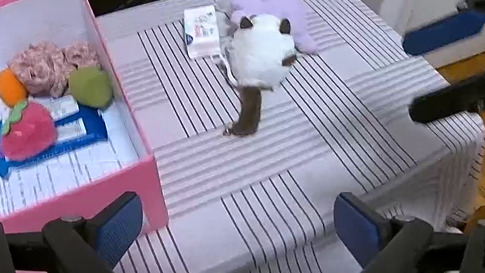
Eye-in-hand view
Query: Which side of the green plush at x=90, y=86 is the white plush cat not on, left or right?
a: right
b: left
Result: b: left
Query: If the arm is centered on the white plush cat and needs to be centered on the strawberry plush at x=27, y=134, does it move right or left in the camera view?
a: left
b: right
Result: a: left
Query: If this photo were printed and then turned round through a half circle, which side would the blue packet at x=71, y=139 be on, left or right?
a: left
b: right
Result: b: right
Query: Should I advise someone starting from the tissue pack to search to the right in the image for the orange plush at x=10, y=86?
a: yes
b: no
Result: b: no
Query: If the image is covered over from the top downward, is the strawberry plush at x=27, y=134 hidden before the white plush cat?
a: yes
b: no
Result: b: no
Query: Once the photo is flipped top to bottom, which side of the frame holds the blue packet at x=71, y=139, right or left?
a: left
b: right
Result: a: left
